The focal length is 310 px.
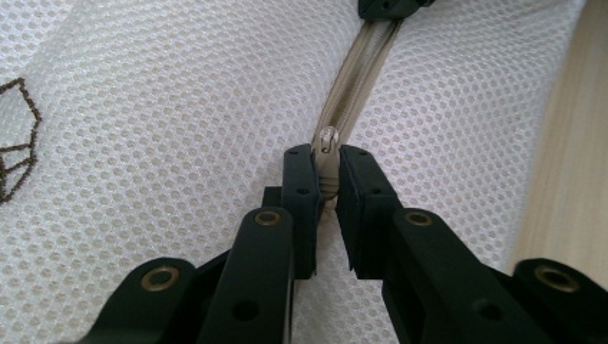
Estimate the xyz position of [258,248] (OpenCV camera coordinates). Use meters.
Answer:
(-0.009, 0.015, 0.061)

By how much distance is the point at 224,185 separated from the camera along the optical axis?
4.66 inches

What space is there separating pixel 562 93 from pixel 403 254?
0.139m

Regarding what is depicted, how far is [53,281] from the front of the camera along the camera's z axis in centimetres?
10.5

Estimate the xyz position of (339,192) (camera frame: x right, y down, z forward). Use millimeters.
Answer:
(11, 7, 102)

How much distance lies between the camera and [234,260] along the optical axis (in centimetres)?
5.9

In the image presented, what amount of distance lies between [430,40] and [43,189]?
16.8cm

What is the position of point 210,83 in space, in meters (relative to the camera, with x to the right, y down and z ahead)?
(-0.038, -0.036, 0.125)

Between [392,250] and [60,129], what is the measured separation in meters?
0.124

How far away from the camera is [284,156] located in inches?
3.83

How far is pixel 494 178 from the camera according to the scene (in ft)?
0.432

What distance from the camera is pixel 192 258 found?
0.112m

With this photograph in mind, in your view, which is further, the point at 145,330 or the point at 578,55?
the point at 578,55

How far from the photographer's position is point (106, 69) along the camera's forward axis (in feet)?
0.398

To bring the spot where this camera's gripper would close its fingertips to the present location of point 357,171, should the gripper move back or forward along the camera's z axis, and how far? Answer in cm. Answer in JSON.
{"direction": "back", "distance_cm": 2.5}

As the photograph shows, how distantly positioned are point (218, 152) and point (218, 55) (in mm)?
41

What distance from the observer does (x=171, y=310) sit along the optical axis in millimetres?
51

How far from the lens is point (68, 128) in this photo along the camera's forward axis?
115 mm

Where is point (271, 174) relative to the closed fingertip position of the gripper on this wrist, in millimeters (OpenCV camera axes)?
(-22, -1, 10)

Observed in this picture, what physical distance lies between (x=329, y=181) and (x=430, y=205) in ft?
0.162

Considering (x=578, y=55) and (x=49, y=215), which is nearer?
(x=49, y=215)

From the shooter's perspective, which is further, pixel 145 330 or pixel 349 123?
pixel 349 123

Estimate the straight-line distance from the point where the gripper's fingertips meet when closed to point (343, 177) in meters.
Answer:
0.015

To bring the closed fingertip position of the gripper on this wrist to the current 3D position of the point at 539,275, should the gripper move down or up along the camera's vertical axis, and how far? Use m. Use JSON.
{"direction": "down", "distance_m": 0.018}

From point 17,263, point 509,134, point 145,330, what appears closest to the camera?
point 145,330

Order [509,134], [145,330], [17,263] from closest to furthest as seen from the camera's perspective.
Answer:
[145,330], [17,263], [509,134]

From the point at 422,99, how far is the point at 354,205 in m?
0.077
